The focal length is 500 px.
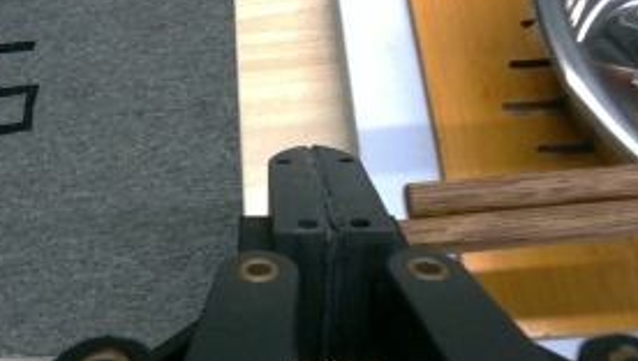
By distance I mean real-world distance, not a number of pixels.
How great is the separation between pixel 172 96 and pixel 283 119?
0.76 meters

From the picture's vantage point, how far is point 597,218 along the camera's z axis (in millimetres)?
97

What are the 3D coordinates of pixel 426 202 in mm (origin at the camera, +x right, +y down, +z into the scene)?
(19, 4, 93)

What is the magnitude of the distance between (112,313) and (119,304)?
0.02 m

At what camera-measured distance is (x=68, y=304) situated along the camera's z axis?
0.77 meters

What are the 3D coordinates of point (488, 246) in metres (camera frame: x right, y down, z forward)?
(0.031, 0.012, 0.097)

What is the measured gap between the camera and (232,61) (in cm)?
92.1

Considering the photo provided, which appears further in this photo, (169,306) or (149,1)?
(149,1)

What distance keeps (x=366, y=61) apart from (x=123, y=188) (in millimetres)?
752

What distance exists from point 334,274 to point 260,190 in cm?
10.0

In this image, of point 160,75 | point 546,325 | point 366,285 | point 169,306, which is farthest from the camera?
point 160,75

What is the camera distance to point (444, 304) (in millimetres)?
65

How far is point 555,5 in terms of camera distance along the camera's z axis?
0.393ft

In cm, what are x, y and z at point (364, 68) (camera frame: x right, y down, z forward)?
(1.5, -3.8, 17.2)

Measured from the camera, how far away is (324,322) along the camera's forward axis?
0.268 ft

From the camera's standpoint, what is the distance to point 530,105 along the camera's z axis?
0.16m

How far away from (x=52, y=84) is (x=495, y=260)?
3.120ft

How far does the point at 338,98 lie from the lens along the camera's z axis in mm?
189

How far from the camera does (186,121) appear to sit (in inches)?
34.62

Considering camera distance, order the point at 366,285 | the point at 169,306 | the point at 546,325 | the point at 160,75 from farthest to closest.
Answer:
the point at 160,75 > the point at 169,306 > the point at 546,325 > the point at 366,285

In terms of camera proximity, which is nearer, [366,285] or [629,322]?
[366,285]

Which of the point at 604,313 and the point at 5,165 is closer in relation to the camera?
the point at 604,313

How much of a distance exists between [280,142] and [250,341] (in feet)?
0.43
